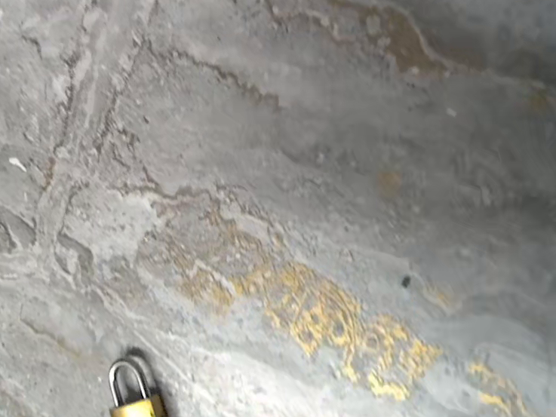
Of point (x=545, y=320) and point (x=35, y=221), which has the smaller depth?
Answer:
Point (x=545, y=320).
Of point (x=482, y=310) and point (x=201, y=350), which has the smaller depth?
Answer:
Point (x=482, y=310).
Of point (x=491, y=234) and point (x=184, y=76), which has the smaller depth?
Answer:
Point (x=491, y=234).
